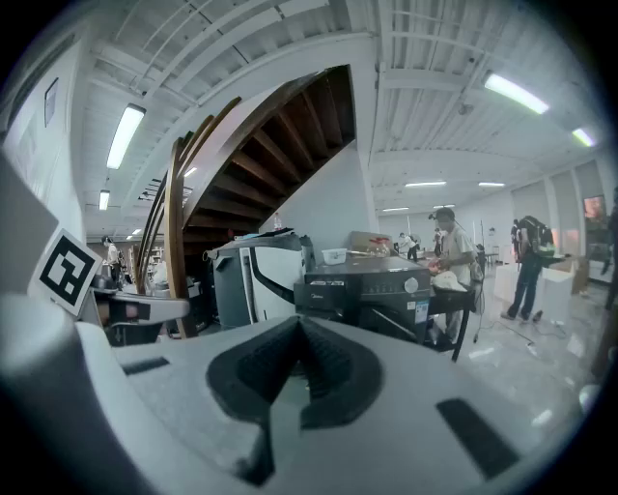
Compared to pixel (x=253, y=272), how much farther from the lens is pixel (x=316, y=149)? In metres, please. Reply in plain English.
My estimate is 0.80 m.

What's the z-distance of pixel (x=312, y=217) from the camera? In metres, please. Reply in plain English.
2.04 m from the camera.

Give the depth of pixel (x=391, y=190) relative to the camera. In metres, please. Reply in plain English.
About 3.76 m.

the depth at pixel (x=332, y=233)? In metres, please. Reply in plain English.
2.01 m, roughly.

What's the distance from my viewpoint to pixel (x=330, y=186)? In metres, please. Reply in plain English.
1.97 m or so.

